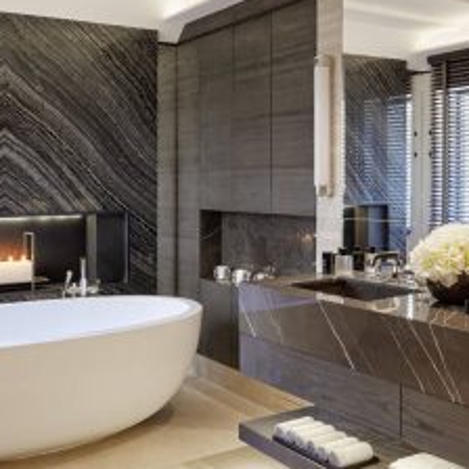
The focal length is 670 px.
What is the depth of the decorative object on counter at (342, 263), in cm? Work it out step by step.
Edge pixels: (344, 248), (344, 275)
Actual size ≈ 12.7 cm
Size in the image = 275 - 248 = 27 px
Distance = focal length · actual size / size in the image = 670 · 12.7 / 27 = 315.1 cm
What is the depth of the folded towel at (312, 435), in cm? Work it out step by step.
Edge pixels: (289, 439), (336, 429)
Actual size ≈ 17.7 cm
Size in the image = √((336 - 289)² + (439 - 429)²) = 48 px
Distance = focal length · actual size / size in the image = 670 · 17.7 / 48 = 247.1 cm
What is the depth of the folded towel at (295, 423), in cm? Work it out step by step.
Edge pixels: (272, 432), (314, 420)
Actual size ≈ 16.6 cm
Size in the image = √((314 - 272)² + (432 - 420)²) = 44 px
Distance = focal length · actual size / size in the image = 670 · 16.6 / 44 = 252.8 cm
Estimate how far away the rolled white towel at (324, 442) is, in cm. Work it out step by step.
Edge pixels: (308, 449), (347, 435)
Actual size ≈ 15.1 cm
Size in the image = √((347 - 308)² + (449 - 435)²) = 41 px
Distance = focal length · actual size / size in the image = 670 · 15.1 / 41 = 246.8 cm
